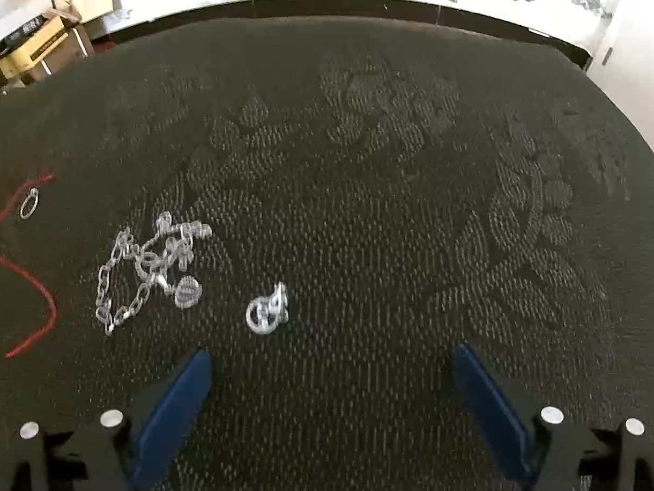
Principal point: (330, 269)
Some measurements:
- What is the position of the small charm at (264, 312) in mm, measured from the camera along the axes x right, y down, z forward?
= (-27, 20, 124)
